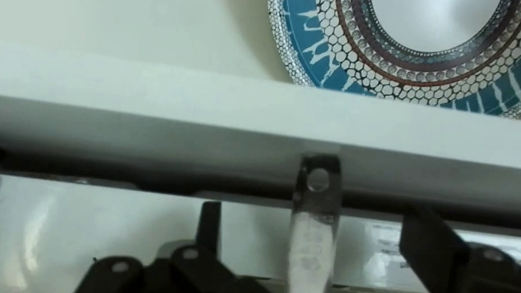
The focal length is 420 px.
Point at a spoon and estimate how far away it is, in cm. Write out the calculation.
Position in the image: (313, 252)
Endpoints: (290, 232), (337, 238)
Span in pixels = sqrt((337 - 290)**2 + (238 - 232)**2) = 47 px
Physical span ~ 1.7 cm
Depth = focal length * physical span / span in pixels = 420 * 1.7 / 47 = 15.2 cm
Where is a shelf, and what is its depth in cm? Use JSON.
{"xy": [207, 99], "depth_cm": 13.6}
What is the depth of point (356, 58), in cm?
54.1
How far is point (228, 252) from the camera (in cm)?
16.9
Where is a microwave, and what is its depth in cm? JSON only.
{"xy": [60, 240], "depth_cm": 16.3}
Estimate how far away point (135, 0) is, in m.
0.553
